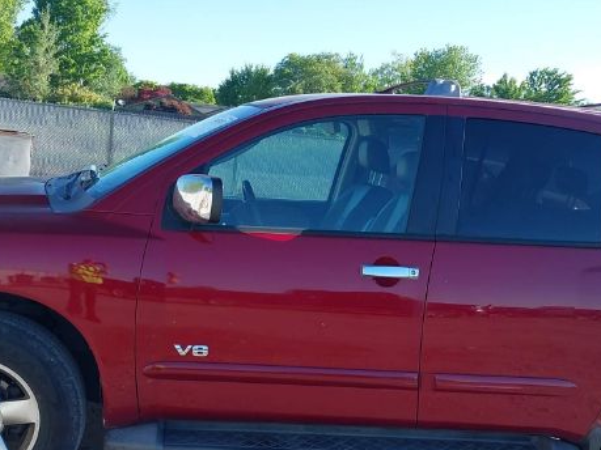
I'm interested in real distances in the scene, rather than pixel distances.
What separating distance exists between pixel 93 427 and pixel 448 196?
2465 millimetres

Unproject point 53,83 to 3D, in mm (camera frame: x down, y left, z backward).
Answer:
(-9803, 17125, -56126)

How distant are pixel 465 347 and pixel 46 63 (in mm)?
48737

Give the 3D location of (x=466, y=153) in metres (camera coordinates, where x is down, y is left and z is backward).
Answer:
(-0.33, -0.78, -3.83)

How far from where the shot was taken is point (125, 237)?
3542mm

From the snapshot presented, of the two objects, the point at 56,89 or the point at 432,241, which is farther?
the point at 56,89

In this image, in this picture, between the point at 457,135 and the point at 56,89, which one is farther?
the point at 56,89

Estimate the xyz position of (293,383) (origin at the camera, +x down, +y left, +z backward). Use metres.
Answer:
(0.72, 0.03, -3.62)

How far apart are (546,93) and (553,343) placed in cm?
3920

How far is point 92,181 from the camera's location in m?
4.21

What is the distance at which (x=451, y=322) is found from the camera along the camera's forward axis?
3643 millimetres

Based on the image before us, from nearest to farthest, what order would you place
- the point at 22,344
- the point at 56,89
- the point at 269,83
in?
the point at 22,344, the point at 56,89, the point at 269,83

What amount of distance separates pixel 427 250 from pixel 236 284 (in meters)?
0.88

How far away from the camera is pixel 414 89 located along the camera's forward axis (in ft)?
16.1

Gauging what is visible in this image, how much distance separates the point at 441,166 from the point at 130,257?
1490mm

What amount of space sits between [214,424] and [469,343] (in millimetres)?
1231

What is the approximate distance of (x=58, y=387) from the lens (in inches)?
137

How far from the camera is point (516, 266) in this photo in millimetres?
3702

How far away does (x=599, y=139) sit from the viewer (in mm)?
3939

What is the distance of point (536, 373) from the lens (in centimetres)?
373

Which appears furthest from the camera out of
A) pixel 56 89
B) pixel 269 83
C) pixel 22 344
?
pixel 269 83

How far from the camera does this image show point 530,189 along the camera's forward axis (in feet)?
12.6
